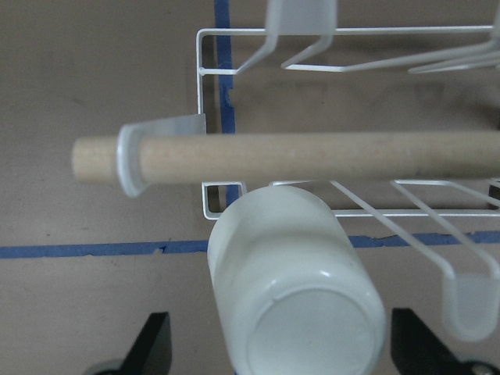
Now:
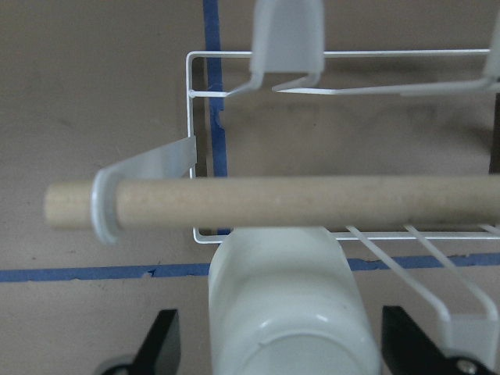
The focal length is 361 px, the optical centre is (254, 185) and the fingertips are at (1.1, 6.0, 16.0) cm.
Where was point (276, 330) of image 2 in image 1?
[288, 286]
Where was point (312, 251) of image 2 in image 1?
[315, 216]
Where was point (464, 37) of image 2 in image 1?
[470, 15]
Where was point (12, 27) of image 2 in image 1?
[24, 8]
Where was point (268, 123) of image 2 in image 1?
[277, 100]
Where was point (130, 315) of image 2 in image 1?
[142, 290]
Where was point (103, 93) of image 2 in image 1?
[114, 72]
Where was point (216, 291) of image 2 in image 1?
[221, 259]
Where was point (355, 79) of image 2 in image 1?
[364, 56]
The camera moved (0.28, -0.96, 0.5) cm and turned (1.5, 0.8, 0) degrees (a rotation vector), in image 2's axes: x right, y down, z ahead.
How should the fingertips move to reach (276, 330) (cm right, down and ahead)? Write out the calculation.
Match in image 1: (288, 286)
Lens distortion: small
Corrected for the turn = (288, 286) rotated by (-1.5, -0.8, 0) degrees = (283, 296)
Parallax in y = 296 − 330 = -34 px
Pixels from centre = 296 − 185 = 111 px
Depth = (focal length × move down − pixels from centre × move ahead) / parallax = (361 × (-0.96) − 111 × 0.5) / (-34) = (-346.56 − 55.5) / (-34) = -402.06 / (-34) = 11.8 cm
Right of the camera = (x − centre x) × depth / focal length = (276 − 254) × 11.8 / 361 = 0.7 cm
Down from the camera = (y − centre y) × depth / focal length = (330 − 185) × 11.8 / 361 = 4.7 cm
From the fingertips = (right, down, depth) − fingertips = (0.7, 4.7, 11.8) − (1.1, 6.0, 16.0) = (-0.4, -1.3, -4.2) cm
Between the fingers? maybe
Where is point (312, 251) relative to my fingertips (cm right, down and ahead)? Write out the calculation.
Match in image 1: (315, 216)
Lens distortion: small
Corrected for the turn = (315, 216) rotated by (-1.5, -0.8, 0) degrees = (310, 225)
Parallax in y = 225 − 251 = -26 px
Pixels from centre = 225 − 185 = 40 px
Depth = (focal length × move down − pixels from centre × move ahead) / parallax = (361 × (-0.96) − 40 × 0.5) / (-26) = (-346.56 − 20) / (-26) = -366.56 / (-26) = 14.1 cm
Right of the camera = (x − centre x) × depth / focal length = (312 − 254) × 14.1 / 361 = 2.3 cm
Down from the camera = (y − centre y) × depth / focal length = (251 − 185) × 14.1 / 361 = 2.6 cm
From the fingertips = (right, down, depth) − fingertips = (2.3, 2.6, 14.1) − (1.1, 6.0, 16.0) = (1.2, -3.4, -1.9) cm
Between the fingers? no
